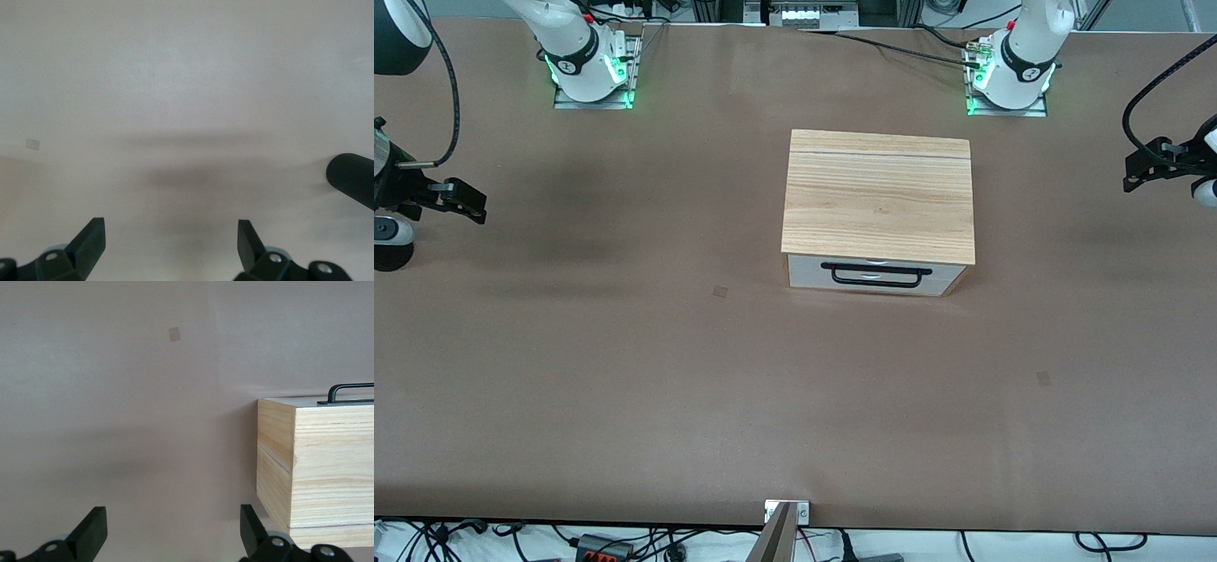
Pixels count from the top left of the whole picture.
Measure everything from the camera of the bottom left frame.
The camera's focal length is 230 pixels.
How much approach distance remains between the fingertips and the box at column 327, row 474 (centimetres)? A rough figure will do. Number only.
21
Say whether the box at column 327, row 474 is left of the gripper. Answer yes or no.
no
